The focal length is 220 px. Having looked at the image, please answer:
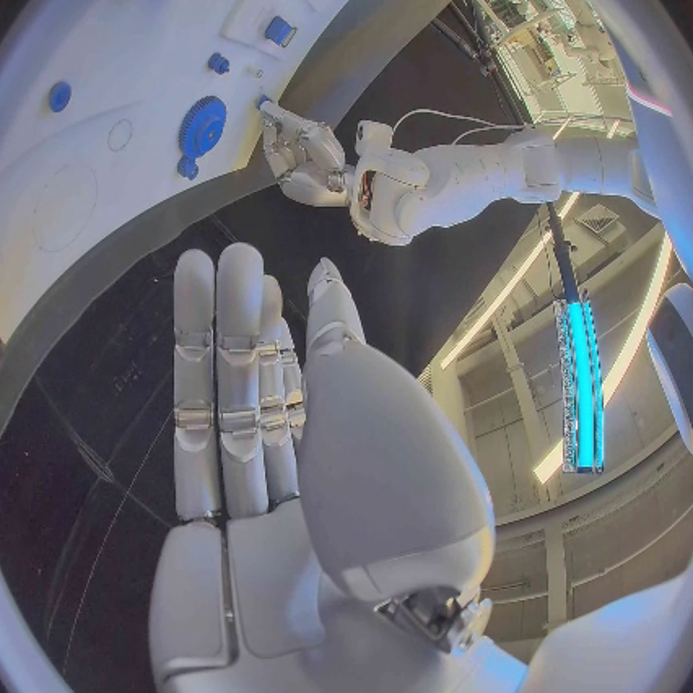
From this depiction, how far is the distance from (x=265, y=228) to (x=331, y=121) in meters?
0.545

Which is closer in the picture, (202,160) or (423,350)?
(202,160)

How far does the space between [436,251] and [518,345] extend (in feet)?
7.610

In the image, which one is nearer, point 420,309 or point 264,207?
point 264,207

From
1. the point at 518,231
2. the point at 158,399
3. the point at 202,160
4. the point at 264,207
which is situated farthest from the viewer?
the point at 518,231

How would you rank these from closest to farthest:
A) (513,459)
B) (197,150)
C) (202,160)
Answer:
(197,150)
(202,160)
(513,459)

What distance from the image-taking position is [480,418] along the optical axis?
2521 millimetres

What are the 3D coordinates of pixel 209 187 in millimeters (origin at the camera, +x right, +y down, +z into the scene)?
(-214, -204, 274)

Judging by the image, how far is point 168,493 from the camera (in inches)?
19.42

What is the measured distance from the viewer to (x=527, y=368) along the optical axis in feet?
7.399

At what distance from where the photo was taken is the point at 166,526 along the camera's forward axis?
0.436 m

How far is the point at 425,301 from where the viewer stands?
1243 millimetres

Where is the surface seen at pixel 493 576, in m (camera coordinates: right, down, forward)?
(1.440, 1.737, 1.361)

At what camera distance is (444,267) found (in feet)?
3.806

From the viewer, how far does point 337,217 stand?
0.976 metres

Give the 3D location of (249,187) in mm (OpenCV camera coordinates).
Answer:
(-210, -283, 412)

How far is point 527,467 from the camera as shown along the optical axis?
6.068 ft

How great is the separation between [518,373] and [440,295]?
1619mm

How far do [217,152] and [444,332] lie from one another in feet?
4.596

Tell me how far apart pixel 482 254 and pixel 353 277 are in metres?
0.796

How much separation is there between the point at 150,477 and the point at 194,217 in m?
0.633

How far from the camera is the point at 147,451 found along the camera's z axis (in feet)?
1.579

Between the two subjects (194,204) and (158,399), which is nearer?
(194,204)
